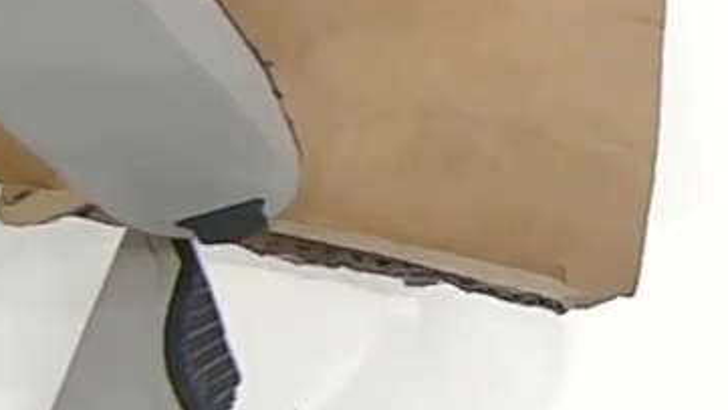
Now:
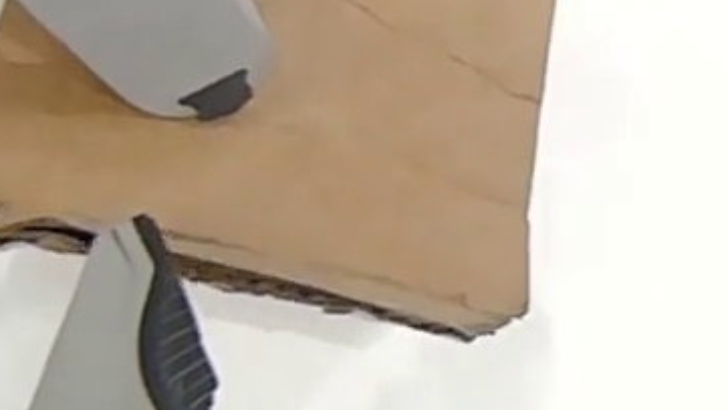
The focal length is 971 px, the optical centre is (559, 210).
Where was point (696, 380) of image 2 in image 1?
out of view
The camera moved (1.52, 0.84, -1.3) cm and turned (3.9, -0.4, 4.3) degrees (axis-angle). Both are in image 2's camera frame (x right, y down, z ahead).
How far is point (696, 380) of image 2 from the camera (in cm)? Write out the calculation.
Match in image 1: out of view, so can't triangulate
Depth by eye ≈ 27.6 cm
